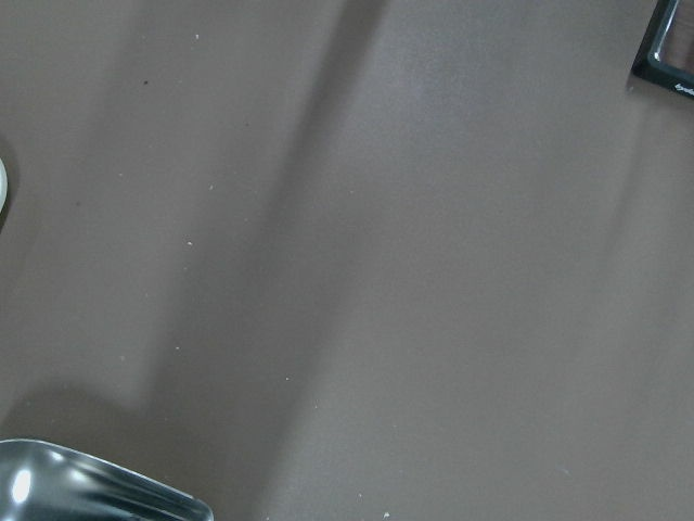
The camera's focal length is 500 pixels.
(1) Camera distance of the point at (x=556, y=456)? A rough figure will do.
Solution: 30 centimetres.
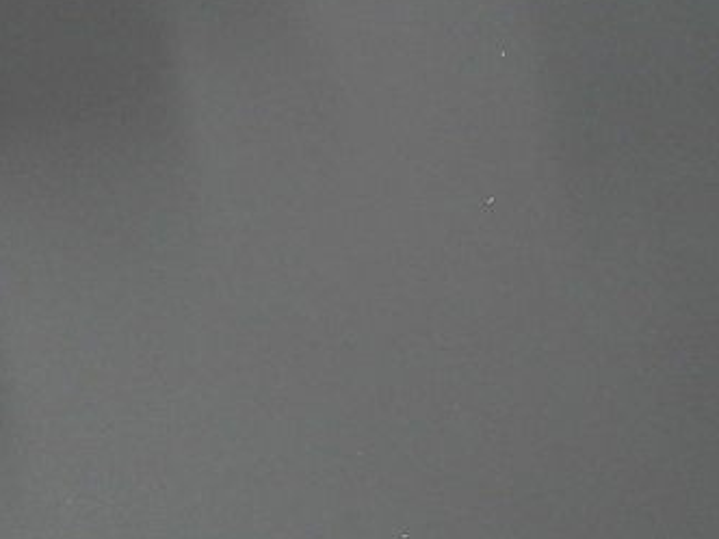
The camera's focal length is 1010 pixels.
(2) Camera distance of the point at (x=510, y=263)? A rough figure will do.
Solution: 32 centimetres.
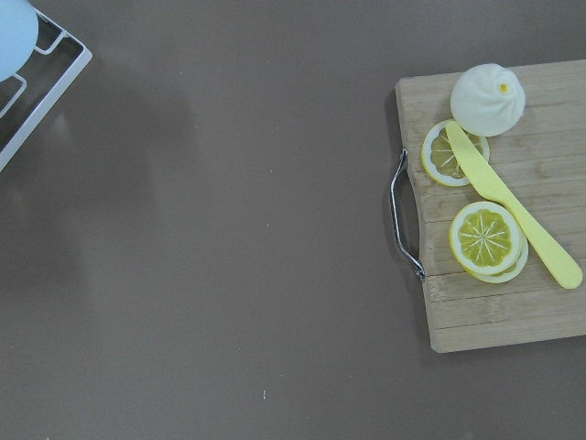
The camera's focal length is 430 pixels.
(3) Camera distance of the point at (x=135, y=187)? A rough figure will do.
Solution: 38 centimetres.
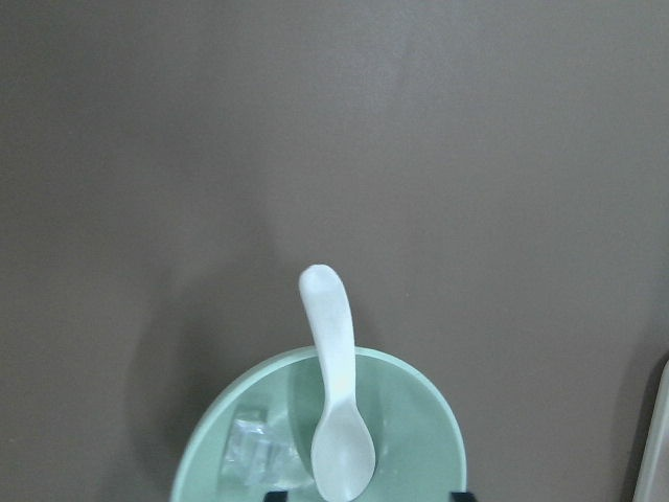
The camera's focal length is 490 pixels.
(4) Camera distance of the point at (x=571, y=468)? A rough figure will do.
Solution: 32 centimetres.
